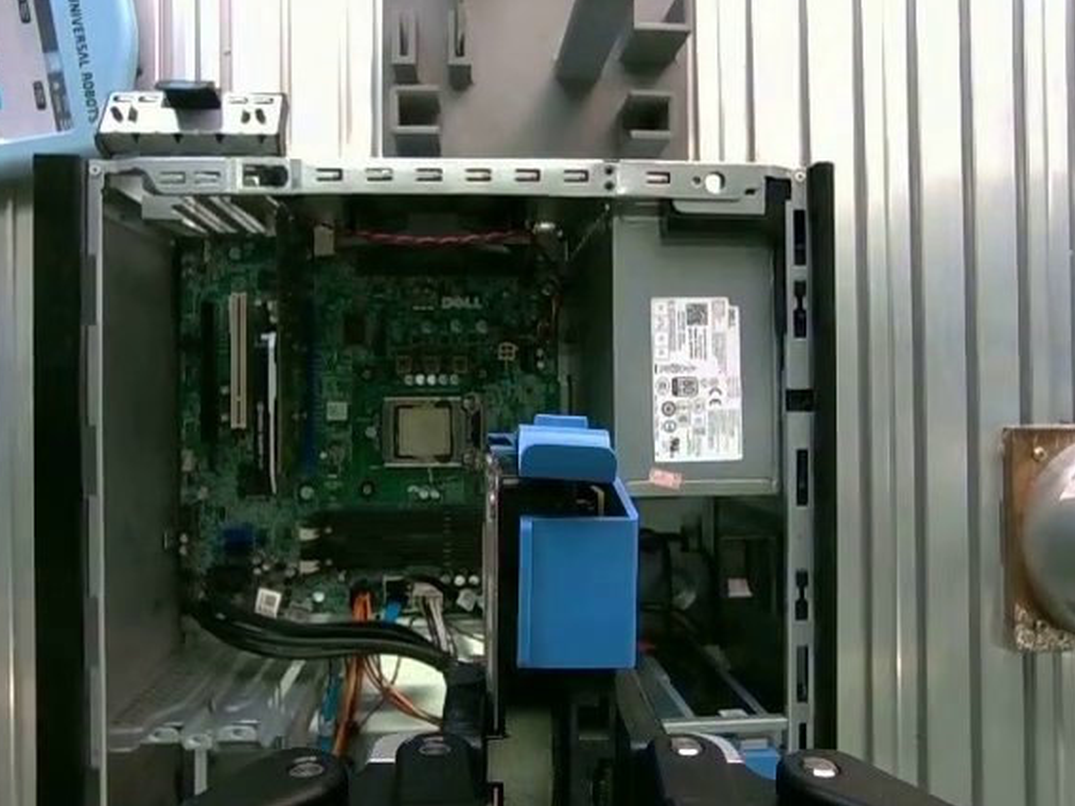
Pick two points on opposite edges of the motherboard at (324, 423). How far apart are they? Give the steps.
Actual size ~ 21.7 cm
Edge pixels: (180, 423), (519, 423)
Size in pixels = 519 - 180 = 339 px
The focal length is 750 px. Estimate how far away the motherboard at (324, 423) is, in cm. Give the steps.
Depth = focal length * actual size / size in pixels = 750 * 21.7 / 339 = 48.0 cm
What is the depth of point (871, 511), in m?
0.52
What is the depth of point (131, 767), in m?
0.34
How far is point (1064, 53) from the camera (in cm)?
52.9
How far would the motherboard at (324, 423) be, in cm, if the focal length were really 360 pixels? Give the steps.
Depth = focal length * actual size / size in pixels = 360 * 21.7 / 339 = 23.0 cm
